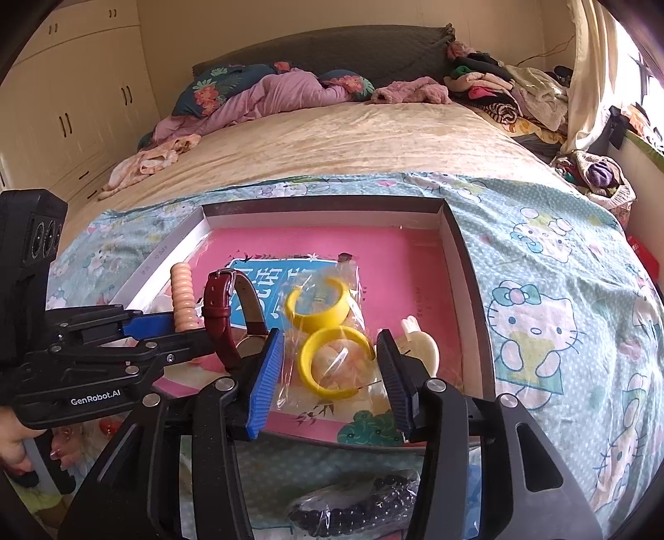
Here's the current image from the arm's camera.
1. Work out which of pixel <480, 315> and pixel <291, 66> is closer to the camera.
That's pixel <480, 315>.
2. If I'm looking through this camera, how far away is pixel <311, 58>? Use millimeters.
Approximately 1368 mm.
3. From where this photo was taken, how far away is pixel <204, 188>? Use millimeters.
Estimated at 455 mm.
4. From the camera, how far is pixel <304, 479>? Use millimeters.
That's 112 mm.
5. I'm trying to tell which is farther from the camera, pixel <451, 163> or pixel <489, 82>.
The more distant is pixel <489, 82>.
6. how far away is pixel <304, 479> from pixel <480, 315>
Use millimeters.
Around 144 mm.
